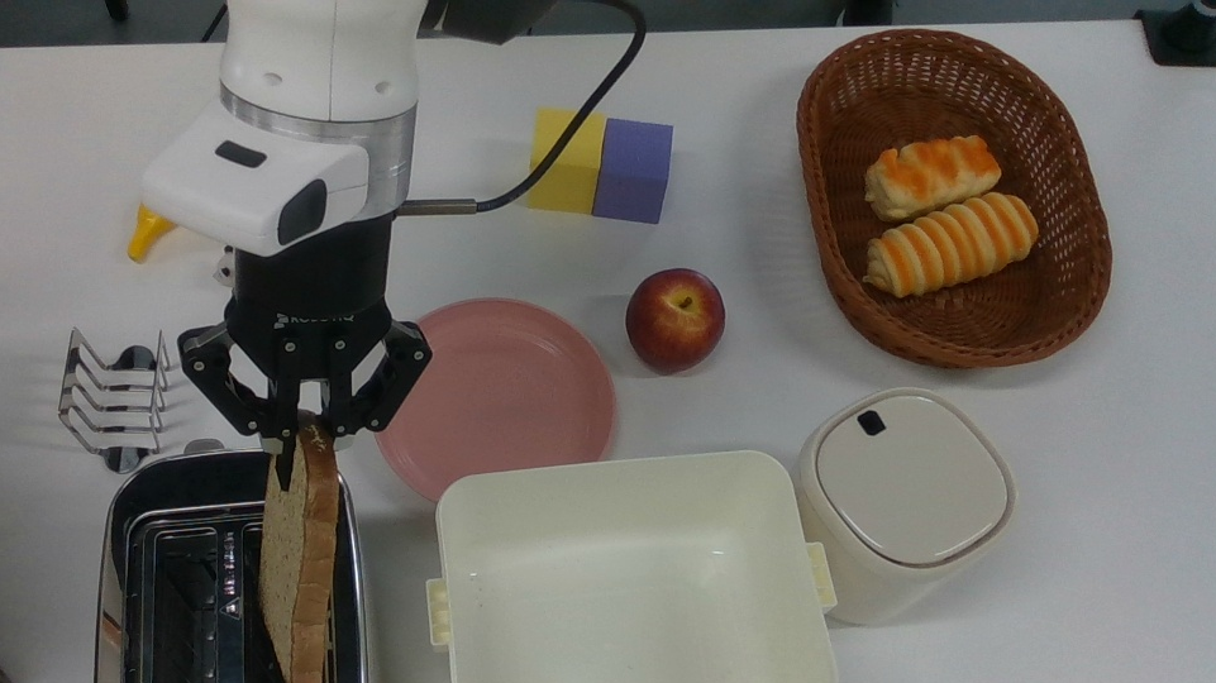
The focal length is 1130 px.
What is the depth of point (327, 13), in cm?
44.7
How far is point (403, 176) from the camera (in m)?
0.518
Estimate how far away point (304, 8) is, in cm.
44.5
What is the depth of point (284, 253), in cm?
51.7
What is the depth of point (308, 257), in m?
0.517
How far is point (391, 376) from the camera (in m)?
0.602
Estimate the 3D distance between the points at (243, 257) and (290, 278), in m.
0.028
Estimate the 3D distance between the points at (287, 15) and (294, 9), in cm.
0.4
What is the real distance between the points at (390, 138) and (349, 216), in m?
0.044
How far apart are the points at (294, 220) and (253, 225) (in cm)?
2.3
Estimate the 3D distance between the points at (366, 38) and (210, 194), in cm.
9.0
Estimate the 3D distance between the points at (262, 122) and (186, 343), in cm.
13.8
